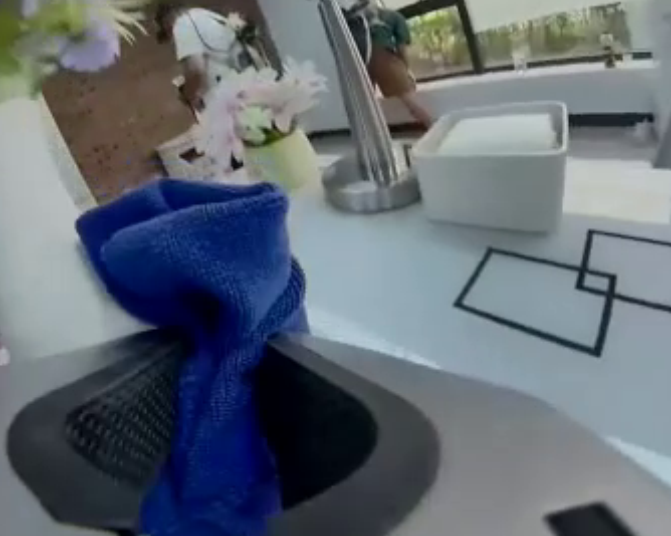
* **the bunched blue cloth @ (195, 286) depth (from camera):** 8.5 cm.
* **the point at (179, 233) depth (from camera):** 8.1 cm.
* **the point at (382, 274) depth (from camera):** 26.6 cm.
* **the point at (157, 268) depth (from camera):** 7.9 cm.
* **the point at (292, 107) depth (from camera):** 38.5 cm.
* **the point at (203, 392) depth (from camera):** 10.0 cm.
